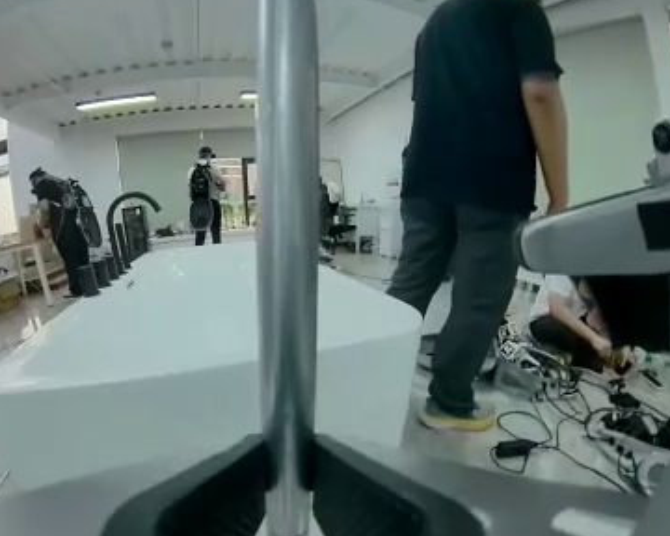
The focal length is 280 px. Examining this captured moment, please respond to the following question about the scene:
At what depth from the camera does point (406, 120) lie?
386.0 cm

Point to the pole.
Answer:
(287,203)

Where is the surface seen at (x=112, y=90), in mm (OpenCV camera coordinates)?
(-3057, -2716, 3012)

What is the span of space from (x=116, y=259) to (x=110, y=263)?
75 mm

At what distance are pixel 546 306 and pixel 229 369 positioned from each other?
183.8 centimetres

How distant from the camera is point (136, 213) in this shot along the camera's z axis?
432.5cm

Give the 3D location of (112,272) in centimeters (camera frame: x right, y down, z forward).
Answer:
(-72.9, -0.3, 75.7)

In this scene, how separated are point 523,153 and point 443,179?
232 mm

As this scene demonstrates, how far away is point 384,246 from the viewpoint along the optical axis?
4278 mm

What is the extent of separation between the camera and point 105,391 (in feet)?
0.804

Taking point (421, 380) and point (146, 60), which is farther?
point (146, 60)

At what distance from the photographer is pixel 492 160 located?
2.347ft

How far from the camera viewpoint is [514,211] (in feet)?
2.376

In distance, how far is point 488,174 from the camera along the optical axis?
0.729 metres

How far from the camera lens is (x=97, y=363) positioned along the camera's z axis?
0.922 feet

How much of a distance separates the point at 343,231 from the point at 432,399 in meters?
4.044

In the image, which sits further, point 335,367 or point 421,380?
point 421,380

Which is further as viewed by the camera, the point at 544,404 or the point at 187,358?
the point at 544,404
